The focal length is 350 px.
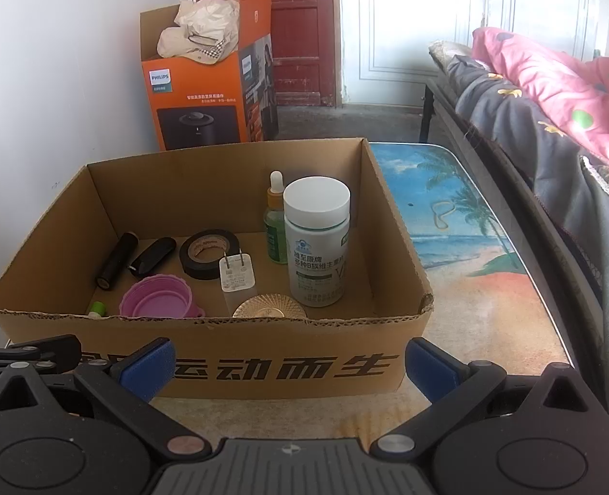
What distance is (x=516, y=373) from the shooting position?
256 millimetres

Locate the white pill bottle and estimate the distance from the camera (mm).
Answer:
(318, 239), 270 mm

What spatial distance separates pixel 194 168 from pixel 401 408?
29.9 centimetres

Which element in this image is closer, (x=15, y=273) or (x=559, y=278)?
(x=15, y=273)

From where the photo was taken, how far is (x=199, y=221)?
0.393m

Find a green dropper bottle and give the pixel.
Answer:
[276,225]

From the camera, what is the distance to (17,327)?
0.601 feet

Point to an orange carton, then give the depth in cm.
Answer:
(197, 104), 125.8 cm

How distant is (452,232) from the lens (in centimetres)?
40.0

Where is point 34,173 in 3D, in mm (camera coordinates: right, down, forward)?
(-772, -220, 810)

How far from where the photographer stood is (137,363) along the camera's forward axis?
0.092 m

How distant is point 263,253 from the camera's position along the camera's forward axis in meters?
0.380

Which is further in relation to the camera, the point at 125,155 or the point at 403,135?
the point at 403,135

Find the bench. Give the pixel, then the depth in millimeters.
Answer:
(467, 234), 397 millimeters

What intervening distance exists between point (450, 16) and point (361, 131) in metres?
0.855

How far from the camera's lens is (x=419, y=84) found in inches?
71.82

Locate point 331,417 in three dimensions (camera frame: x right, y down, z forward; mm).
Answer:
(21, 124, 242)

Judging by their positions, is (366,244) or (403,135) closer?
(366,244)

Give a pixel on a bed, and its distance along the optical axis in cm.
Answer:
(583, 133), 50.8 cm

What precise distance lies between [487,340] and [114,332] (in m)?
0.292

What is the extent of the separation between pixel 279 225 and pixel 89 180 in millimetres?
212

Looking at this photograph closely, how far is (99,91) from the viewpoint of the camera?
1055 millimetres
